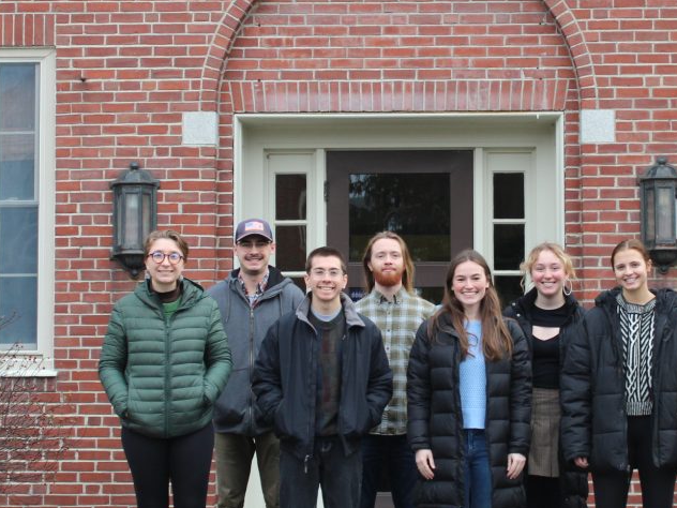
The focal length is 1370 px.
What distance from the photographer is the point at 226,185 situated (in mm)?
7954

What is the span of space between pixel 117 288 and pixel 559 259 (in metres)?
2.90

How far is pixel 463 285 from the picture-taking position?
5962mm

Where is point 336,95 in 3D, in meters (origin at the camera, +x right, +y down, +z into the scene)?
(-0.01, -0.91, 7.94)

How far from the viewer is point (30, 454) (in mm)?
7593

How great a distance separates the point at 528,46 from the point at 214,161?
193 centimetres

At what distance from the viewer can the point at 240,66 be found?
798 centimetres

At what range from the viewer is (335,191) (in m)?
8.27

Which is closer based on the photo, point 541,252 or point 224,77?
point 541,252

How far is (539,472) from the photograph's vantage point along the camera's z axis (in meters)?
6.00

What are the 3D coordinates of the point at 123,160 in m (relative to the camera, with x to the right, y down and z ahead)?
(-1.23, -0.54, 7.91)

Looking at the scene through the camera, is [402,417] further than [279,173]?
No

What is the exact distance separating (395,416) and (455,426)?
42 centimetres

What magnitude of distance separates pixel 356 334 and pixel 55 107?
2883 millimetres

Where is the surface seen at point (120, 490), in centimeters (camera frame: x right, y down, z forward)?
(-123, 133, 781)

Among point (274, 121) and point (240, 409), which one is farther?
point (274, 121)

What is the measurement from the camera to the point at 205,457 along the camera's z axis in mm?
6209

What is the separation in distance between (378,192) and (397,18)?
3.44 ft

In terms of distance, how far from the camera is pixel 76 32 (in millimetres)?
7976

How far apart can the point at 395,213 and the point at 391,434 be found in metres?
2.33

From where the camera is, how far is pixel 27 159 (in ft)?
26.6
